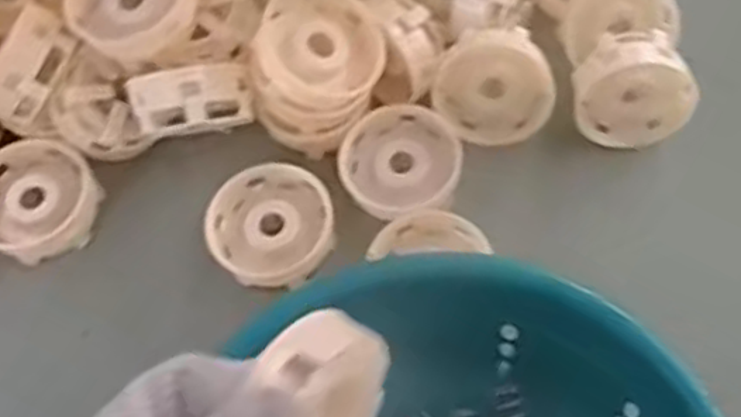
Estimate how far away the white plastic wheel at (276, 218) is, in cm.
50.2
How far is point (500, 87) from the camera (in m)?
0.495
